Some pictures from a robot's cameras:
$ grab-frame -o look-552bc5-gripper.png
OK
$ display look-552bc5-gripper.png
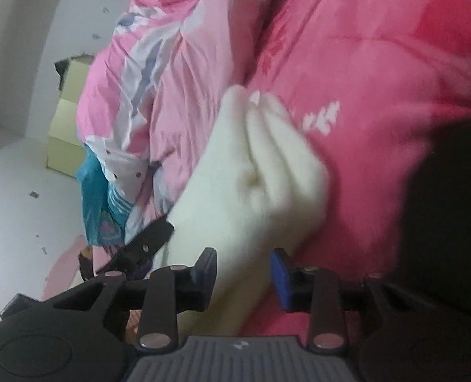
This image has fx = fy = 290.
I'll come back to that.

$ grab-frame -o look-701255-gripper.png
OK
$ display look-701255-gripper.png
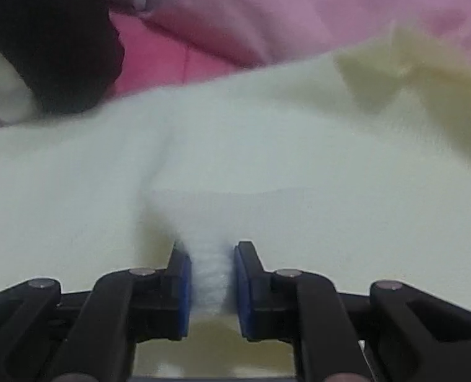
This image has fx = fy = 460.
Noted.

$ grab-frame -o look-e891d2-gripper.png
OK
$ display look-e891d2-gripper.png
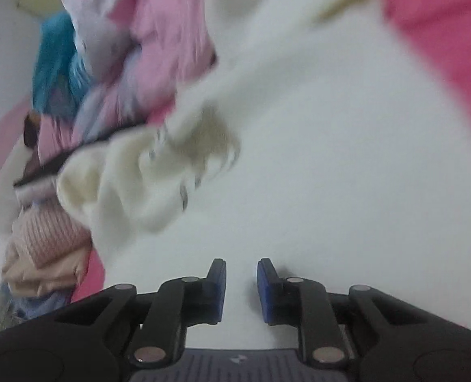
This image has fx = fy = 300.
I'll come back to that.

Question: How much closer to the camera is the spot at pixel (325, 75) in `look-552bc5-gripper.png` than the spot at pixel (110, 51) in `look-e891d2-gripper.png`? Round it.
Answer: 0.39 meters

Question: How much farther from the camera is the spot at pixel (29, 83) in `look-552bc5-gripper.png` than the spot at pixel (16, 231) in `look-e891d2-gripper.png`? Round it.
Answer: 1.84 meters

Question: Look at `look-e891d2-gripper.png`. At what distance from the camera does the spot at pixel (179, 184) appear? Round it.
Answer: roughly 0.26 meters

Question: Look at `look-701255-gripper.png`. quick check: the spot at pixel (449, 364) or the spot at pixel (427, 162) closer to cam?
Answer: the spot at pixel (449, 364)

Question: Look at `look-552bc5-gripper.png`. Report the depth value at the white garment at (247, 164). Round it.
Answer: roughly 0.21 meters

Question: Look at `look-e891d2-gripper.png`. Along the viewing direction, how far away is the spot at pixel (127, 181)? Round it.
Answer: roughly 0.30 meters

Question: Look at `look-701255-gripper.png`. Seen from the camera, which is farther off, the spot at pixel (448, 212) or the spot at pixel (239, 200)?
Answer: the spot at pixel (448, 212)

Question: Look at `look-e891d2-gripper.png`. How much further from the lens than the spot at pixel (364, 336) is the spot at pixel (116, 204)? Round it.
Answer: roughly 0.24 meters

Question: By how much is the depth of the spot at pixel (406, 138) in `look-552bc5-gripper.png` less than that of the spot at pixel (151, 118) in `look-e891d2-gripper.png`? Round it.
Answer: 0.44 meters

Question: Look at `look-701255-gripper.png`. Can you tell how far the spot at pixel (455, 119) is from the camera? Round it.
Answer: roughly 0.29 meters

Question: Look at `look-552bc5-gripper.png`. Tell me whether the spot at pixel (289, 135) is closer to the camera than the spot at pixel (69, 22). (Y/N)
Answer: Y

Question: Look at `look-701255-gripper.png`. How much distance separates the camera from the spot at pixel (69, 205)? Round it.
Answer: roughly 0.20 meters

